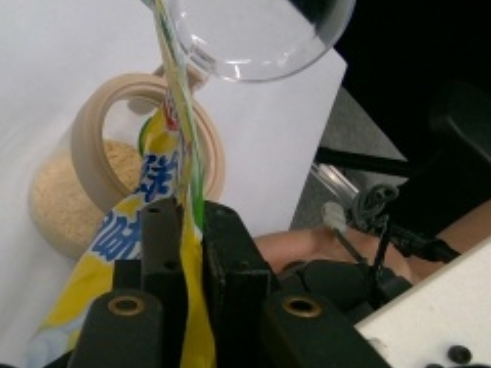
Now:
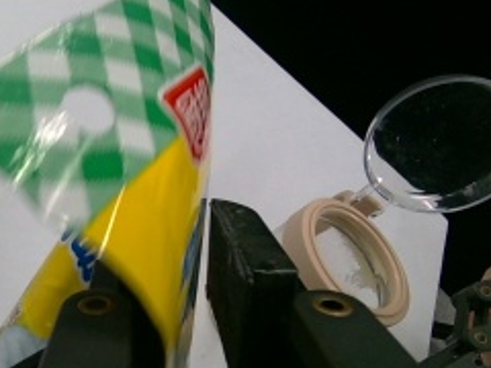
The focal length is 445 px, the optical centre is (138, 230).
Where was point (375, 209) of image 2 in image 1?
[196, 81]
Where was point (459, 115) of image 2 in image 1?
out of view
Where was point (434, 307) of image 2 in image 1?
[311, 166]
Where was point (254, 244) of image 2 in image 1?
on the gripper
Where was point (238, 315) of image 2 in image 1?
on the gripper
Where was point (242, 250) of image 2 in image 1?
on the gripper
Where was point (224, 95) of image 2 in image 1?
out of view
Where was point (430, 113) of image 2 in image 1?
out of view
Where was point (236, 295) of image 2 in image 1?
on the gripper
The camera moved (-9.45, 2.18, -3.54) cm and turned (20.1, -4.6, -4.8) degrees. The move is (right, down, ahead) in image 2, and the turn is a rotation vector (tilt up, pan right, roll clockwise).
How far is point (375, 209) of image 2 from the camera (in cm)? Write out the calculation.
Match in image 1: (196, 81)
Lens distortion: small
Corrected for the turn = (196, 81) rotated by (-20.1, 4.6, 4.8) degrees = (235, 248)
Disparity in x = 235 − 375 = -140 px
Pixels from centre = 235 − 138 = 97 px
Depth = (focal length × move right − pixels from centre × move ahead) / disparity = (445 × (-9.45) − 97 × (-3.54)) / (-140) = (-4205.25 − (-343.38)) / (-140) = -3861.87 / (-140) = 27.6 cm
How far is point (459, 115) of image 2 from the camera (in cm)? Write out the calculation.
Match in image 1: out of view, so can't triangulate
Depth by eye ≈ 23.7 cm
